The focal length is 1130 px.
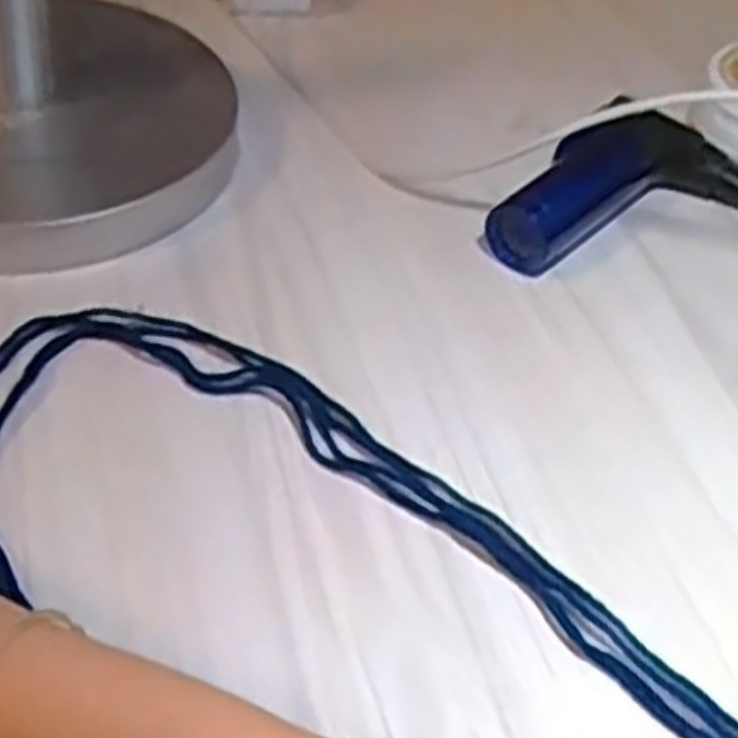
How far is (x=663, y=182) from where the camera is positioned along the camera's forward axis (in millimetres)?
470

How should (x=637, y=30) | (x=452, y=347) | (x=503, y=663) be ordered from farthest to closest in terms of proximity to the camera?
(x=637, y=30) → (x=452, y=347) → (x=503, y=663)

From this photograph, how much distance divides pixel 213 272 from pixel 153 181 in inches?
1.60

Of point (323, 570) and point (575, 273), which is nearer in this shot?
point (323, 570)

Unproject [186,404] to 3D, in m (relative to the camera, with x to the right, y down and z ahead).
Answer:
(-0.059, 0.011, 0.362)

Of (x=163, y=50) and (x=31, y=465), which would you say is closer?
(x=31, y=465)

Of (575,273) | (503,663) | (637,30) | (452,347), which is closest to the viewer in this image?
(503,663)

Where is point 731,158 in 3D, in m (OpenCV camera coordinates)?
(0.151, -0.088, 0.478)

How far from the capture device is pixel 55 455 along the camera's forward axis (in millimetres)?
341

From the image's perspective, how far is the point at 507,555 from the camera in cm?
33.3

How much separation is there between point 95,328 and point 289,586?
12.3 centimetres

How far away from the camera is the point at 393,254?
43.4 cm

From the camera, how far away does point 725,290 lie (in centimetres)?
44.0

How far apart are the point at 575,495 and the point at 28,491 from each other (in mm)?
167

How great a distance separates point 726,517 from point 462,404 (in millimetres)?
89

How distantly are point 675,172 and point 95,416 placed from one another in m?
0.26

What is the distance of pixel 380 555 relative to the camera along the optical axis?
0.33m

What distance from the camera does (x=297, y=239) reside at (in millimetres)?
440

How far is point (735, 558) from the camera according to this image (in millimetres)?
349

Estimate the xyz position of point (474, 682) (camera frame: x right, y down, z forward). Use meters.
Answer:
(0.028, 0.083, 0.306)

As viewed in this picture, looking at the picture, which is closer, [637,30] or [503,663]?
[503,663]

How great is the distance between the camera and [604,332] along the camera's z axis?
0.41 meters

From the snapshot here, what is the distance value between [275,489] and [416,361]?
7.8 centimetres
